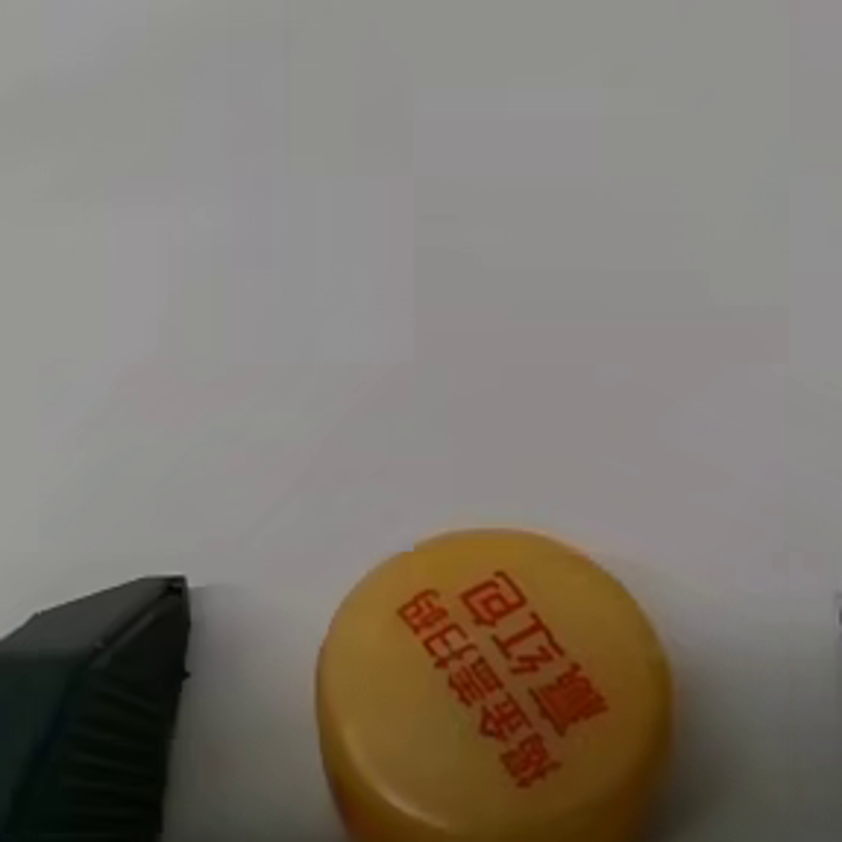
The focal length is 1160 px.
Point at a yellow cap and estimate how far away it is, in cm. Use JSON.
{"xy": [494, 693], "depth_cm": 8.4}
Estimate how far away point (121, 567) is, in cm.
10.7
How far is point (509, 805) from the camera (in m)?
0.08
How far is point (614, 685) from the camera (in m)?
0.09
